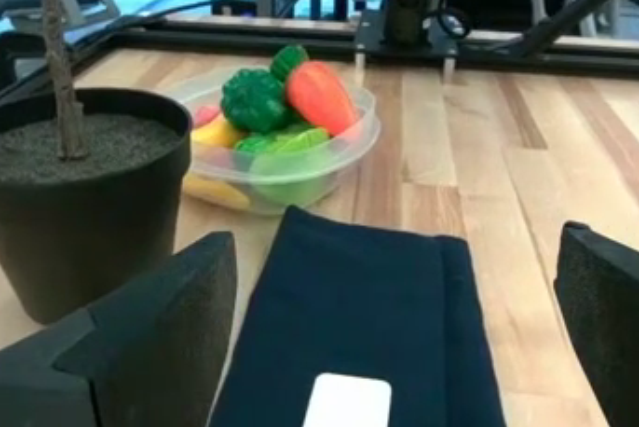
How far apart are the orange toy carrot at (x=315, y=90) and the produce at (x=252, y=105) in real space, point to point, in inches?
approx. 1.9 in
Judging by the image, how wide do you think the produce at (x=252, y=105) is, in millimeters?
approx. 47 mm
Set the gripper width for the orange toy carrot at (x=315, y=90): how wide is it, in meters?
approx. 0.040 m
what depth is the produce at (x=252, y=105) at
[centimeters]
approx. 44.3 cm
